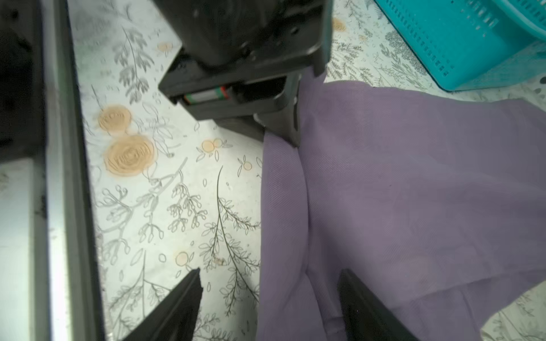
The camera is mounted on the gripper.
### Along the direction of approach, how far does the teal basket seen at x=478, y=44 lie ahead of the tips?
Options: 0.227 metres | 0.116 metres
0.227 metres

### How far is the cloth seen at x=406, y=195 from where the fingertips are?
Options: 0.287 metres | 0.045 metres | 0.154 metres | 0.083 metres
0.154 metres

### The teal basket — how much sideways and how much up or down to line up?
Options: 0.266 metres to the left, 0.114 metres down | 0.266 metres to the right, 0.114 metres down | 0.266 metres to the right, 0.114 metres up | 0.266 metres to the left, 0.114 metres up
0.266 metres to the right, 0.114 metres up

